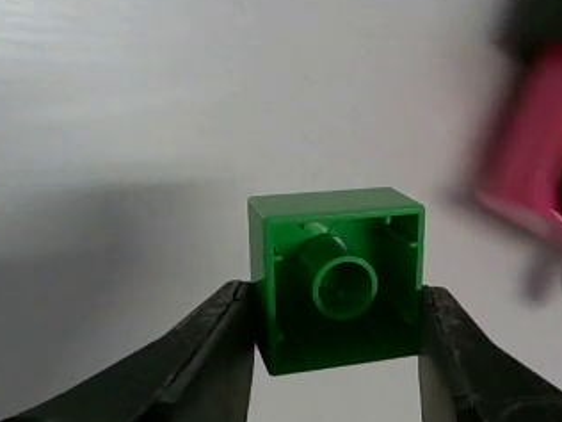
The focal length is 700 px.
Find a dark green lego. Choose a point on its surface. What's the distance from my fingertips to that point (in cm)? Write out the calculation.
Where the fingertips would meet: at (336, 301), depth ≈ 14.9 cm
Dark green lego: at (337, 255), depth ≈ 13.5 cm
Forward = object depth - fingertip depth = 13.5 - 14.9 = -1.4 cm
Right of the fingertips ≈ 0.1 cm
Down from the fingertips ≈ -1.0 cm
Total distance = √(forward² + right² + down²) = √((-1.4)² + 0.1² + (-1.0)²) = 1.7 cm
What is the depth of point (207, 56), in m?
0.212
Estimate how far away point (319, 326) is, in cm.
14.4
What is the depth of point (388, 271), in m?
0.146
